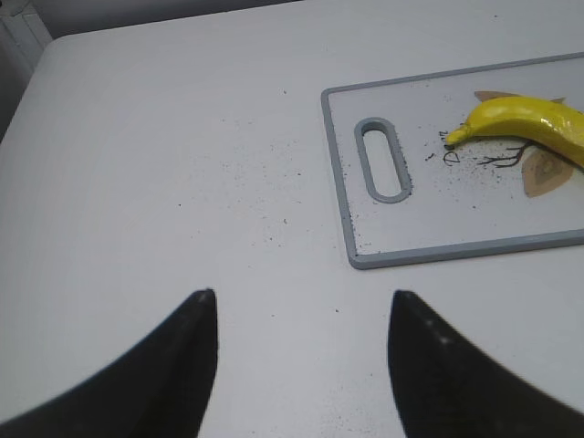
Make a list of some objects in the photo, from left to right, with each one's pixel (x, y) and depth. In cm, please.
white cutting board: [467, 208]; 38.7 cm
yellow banana: [558, 127]; 39.4 cm

